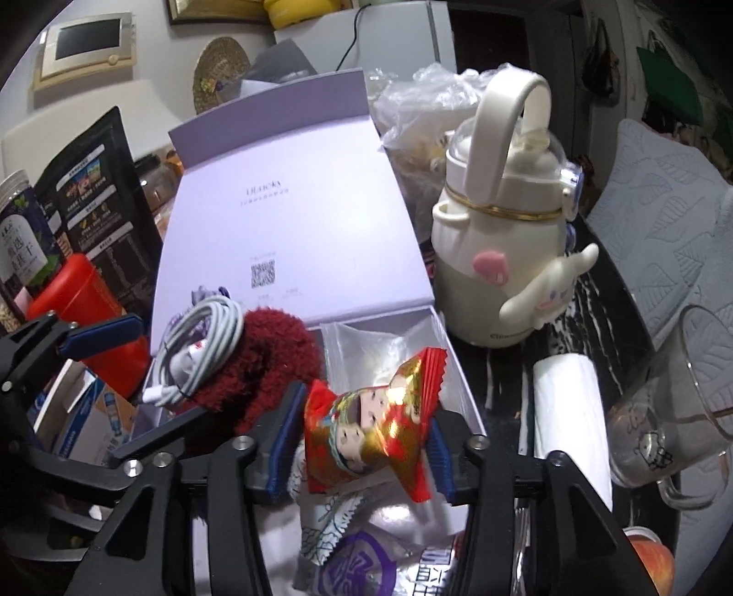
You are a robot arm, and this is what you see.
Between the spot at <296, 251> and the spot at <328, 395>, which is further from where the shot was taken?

the spot at <296, 251>

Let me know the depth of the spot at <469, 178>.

12.5 centimeters

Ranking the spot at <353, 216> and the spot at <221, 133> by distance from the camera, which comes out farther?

the spot at <221, 133>

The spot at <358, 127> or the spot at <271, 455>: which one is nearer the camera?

the spot at <271, 455>

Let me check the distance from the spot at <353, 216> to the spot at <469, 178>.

9.8 centimeters

